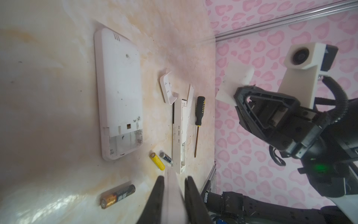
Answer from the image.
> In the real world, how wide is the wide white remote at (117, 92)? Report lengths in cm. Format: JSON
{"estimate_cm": 4.9}
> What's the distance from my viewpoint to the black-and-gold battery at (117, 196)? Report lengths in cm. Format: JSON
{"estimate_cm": 14.4}
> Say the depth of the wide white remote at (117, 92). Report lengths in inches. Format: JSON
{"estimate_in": 5.2}
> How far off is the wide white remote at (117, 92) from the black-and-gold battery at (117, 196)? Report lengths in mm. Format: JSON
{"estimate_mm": 110}
